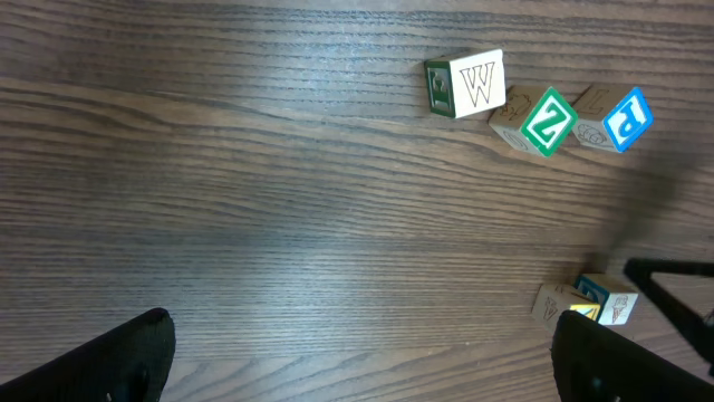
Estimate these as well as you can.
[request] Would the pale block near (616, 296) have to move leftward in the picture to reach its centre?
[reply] yes
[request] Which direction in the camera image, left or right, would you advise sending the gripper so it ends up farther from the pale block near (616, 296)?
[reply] left
